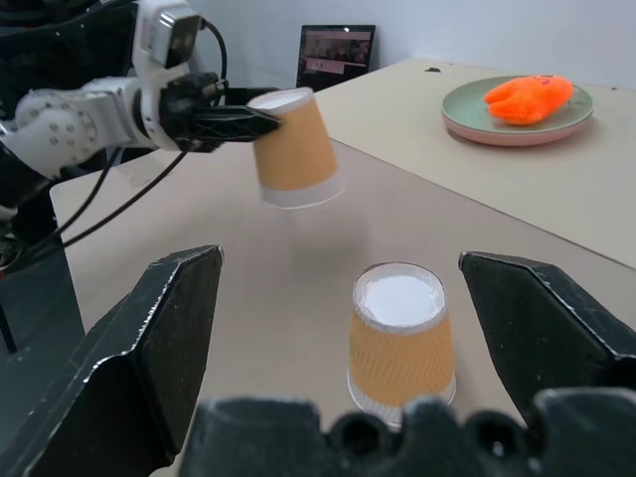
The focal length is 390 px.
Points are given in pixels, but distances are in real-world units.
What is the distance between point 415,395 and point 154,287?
20.0cm

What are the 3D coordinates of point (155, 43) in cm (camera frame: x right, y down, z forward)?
(-12.1, -15.0, 30.4)

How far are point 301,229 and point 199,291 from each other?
0.352 m

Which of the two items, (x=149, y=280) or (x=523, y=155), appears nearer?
(x=149, y=280)

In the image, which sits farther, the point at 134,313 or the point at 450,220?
the point at 450,220

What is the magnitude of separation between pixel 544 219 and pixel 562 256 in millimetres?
58

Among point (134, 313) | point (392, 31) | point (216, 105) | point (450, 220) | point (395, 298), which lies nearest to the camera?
point (134, 313)

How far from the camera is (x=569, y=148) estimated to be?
489mm

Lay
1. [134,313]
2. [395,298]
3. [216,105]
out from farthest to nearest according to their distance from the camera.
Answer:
[216,105], [395,298], [134,313]

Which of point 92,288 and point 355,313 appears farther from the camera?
point 92,288

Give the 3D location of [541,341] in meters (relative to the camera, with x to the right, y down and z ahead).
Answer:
(0.042, 0.019, 0.071)

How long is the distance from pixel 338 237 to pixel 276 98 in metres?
0.153

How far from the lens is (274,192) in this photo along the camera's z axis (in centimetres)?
35.9

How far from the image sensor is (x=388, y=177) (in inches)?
19.69

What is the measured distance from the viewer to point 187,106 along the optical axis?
324 millimetres

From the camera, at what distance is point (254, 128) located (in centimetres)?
32.0

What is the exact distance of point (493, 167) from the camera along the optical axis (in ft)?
1.572

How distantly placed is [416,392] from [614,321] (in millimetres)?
181

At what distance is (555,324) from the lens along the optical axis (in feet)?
0.221

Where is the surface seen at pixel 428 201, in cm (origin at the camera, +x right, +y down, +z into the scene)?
(13.2, -4.0, 44.5)

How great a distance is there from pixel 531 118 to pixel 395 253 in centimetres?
28.8

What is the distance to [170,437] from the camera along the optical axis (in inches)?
2.55

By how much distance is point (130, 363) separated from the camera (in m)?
0.057
